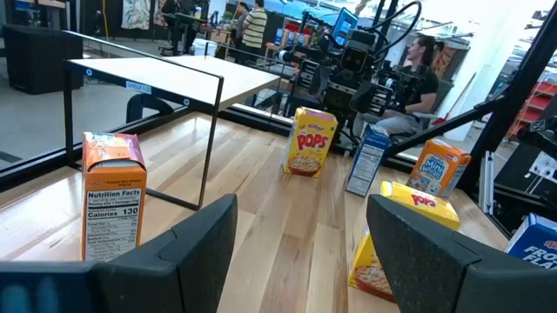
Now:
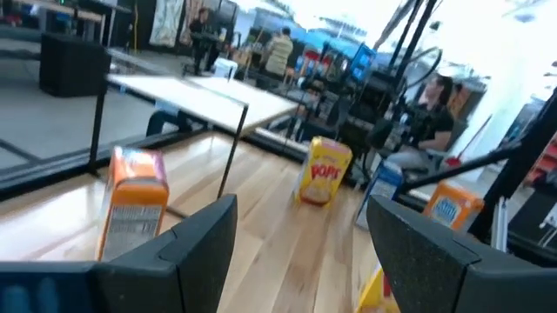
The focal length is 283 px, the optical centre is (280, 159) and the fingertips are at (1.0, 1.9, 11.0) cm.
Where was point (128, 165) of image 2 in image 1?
[99, 149]
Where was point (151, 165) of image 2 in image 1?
[125, 147]
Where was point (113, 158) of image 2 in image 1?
[84, 144]
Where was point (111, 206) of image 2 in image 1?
[86, 192]
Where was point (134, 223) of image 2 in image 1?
[114, 209]
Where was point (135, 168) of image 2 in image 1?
[107, 151]
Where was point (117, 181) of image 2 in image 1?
[89, 165]
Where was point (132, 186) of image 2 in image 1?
[105, 169]
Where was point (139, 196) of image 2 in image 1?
[114, 180]
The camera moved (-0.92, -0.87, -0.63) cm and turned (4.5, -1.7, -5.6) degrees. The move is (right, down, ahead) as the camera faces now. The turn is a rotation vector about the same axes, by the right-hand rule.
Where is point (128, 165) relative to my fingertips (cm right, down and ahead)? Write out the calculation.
Match in image 1: (99, 149)
Lens distortion: small
Corrected for the turn = (99, 149) rotated by (-4.5, 1.7, 5.6) degrees = (112, 154)
Shift in x = 112 - 128 = -16 px
Pixels from centre = 112 - 280 = -168 px
Depth = (focal length * move right - pixels from centre * move ahead) / shift = (283 * (-0.92) - (-168) * (-0.63)) / (-16) = (-260.36 - 105.84) / (-16) = -366.2 / (-16) = 22.9 cm
Right of the camera = (x - centre x) * depth / focal length = (128 - 280) * 22.9 / 283 = -12.3 cm
Down from the camera = (y - centre y) * depth / focal length = (165 - 159) * 22.9 / 283 = 0.5 cm
From the fingertips = (right, down, depth) - fingertips = (-12.3, 0.5, 22.9) - (1.0, 1.9, 11.0) = (-13.3, -1.4, 11.9) cm
If I closed now, would that point be between the fingertips? no
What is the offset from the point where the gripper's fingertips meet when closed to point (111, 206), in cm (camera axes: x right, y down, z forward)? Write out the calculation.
Match in image 1: (86, 192)
Lens distortion: small
Corrected for the turn = (86, 192) rotated by (-4.5, 1.7, 5.6) degrees = (93, 195)
Shift in x = 93 - 111 = -18 px
Pixels from centre = 93 - 280 = -187 px
Depth = (focal length * move right - pixels from centre * move ahead) / shift = (283 * (-0.92) - (-187) * (-0.63)) / (-18) = (-260.36 - 117.81) / (-18) = -378.17 / (-18) = 21.0 cm
Right of the camera ~ -12.7 cm
Down from the camera ~ 3.6 cm
From the fingertips = (right, down, depth) - fingertips = (-12.7, 3.6, 21.0) - (1.0, 1.9, 11.0) = (-13.7, 1.7, 10.0) cm
If I closed now, would that point be between the fingertips? no
